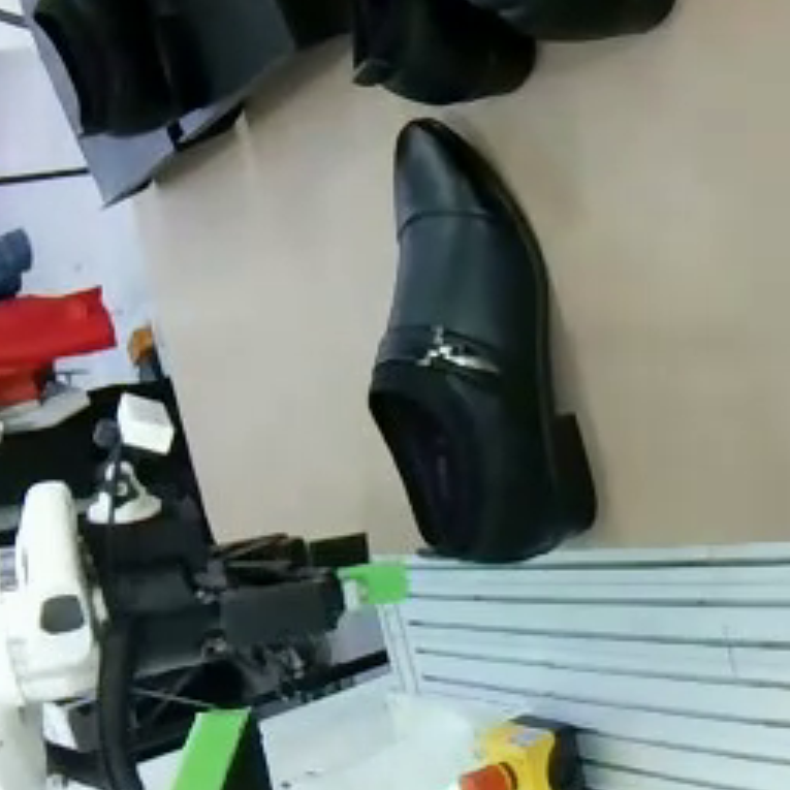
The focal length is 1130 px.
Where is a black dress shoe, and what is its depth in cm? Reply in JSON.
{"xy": [463, 388], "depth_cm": 62.6}
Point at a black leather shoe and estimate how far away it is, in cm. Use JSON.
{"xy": [91, 1], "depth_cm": 73.2}
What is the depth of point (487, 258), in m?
0.64
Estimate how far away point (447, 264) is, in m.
0.64
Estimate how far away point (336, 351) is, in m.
0.87
